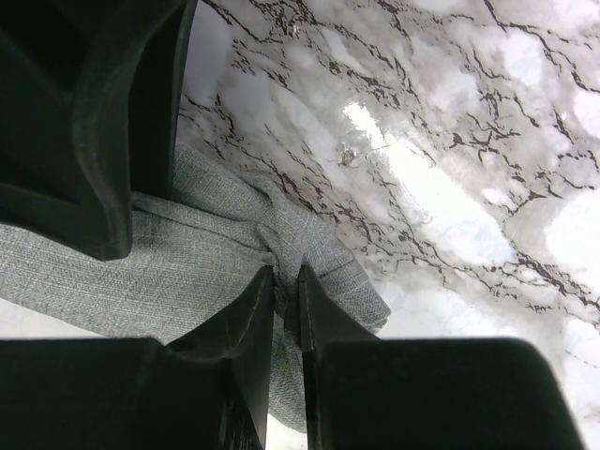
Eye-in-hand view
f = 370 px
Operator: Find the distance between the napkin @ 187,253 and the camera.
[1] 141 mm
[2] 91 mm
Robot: [1] 141 mm
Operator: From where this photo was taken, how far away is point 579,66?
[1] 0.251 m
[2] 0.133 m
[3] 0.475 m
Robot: [2] 0.133 m
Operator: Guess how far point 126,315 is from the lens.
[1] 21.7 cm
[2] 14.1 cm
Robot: [2] 14.1 cm
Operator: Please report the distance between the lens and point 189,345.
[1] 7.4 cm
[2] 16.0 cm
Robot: [1] 7.4 cm
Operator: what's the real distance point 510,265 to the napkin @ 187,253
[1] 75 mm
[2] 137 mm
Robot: [2] 137 mm
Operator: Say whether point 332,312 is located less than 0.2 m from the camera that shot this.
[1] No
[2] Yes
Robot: [2] Yes
